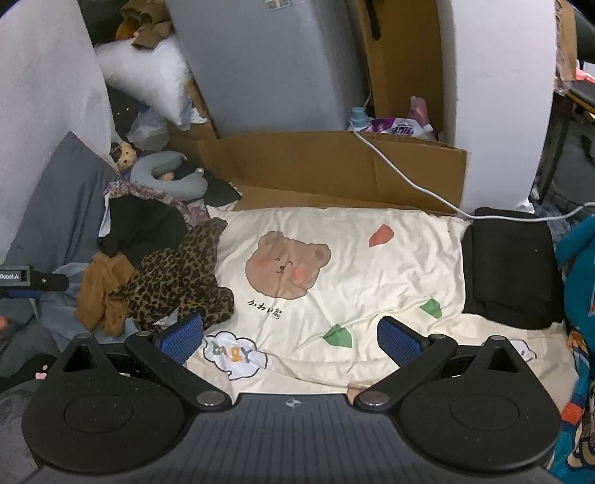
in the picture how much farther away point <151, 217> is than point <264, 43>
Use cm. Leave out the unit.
20.6
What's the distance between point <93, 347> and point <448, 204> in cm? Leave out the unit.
73.6
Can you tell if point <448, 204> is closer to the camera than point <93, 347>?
No.
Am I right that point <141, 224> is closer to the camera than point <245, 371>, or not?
No.
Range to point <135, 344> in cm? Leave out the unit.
7.9
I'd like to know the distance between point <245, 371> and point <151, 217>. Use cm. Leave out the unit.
56.4
